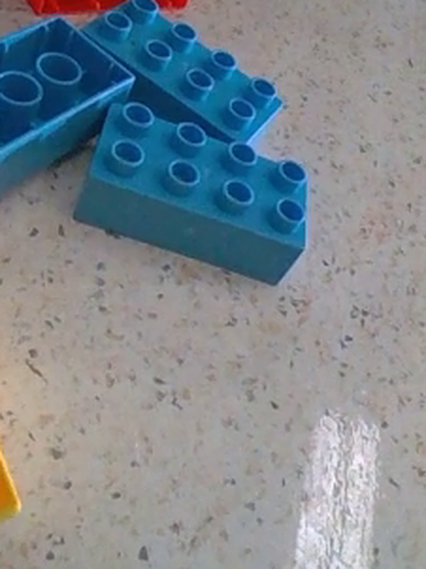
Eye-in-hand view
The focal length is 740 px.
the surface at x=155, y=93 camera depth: 22.2 centimeters
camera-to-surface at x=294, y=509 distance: 18.2 centimeters
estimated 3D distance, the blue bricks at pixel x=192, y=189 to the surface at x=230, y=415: 6.0 centimeters
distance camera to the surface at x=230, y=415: 18.9 centimeters
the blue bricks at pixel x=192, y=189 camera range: 19.8 centimeters
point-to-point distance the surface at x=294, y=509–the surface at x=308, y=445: 1.8 centimeters
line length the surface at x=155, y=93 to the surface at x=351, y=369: 10.2 centimeters
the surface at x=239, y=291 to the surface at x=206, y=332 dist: 1.9 centimeters
